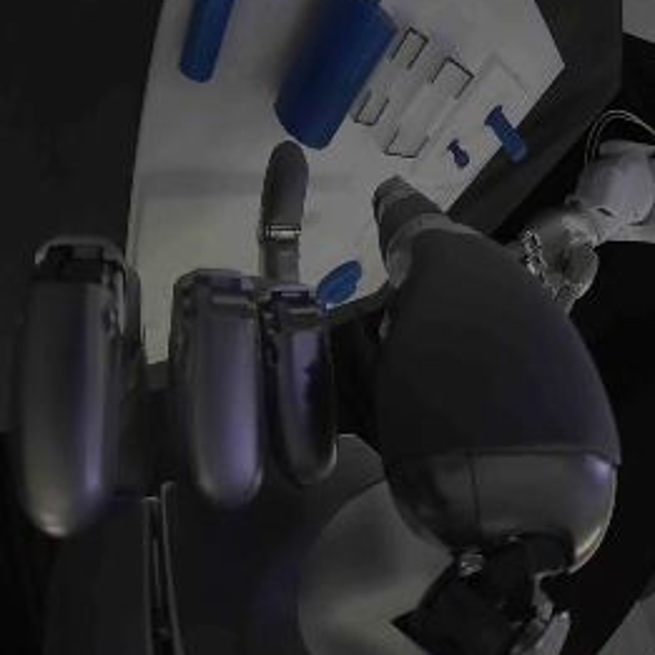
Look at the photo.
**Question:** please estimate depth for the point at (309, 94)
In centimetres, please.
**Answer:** 12.4 centimeters

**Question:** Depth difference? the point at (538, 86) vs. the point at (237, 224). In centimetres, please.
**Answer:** 7.1 centimeters

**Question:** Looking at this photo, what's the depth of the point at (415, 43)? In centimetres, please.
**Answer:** 15.4 centimeters

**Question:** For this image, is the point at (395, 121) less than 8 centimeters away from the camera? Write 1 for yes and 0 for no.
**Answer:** 0

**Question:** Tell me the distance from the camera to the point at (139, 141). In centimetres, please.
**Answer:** 13.3 centimeters

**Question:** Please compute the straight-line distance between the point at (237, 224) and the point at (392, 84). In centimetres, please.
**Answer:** 12.0 centimeters

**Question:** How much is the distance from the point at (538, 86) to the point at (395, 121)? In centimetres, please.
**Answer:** 21.8 centimeters

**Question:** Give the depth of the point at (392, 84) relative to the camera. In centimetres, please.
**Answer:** 17.3 centimeters

